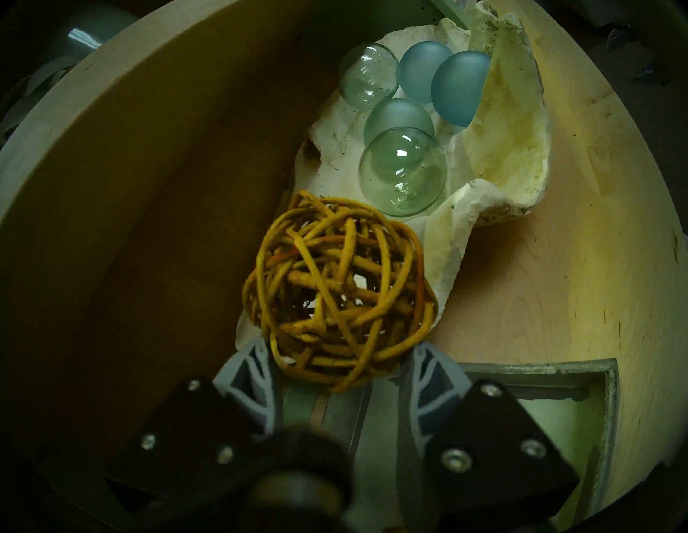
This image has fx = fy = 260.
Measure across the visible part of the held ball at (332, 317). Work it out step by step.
True span ≈ 7.2 cm
Edges: (306, 380), (378, 211)
Apparent span = √((378 - 306)² + (380 - 211)²) = 184 px
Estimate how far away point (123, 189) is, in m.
0.194
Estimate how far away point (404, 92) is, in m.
0.381
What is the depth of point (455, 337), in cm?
26.8
